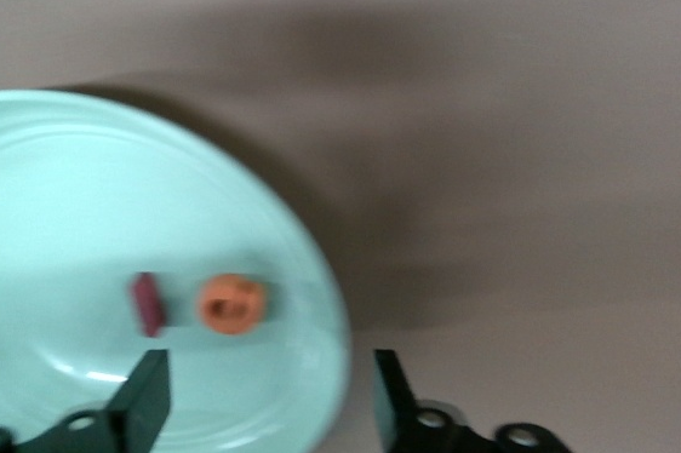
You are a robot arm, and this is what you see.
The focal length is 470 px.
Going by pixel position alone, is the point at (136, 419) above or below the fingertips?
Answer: below
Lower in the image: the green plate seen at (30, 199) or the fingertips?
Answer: the fingertips
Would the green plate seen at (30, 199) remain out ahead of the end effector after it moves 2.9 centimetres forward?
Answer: no
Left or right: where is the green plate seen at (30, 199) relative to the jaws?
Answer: left
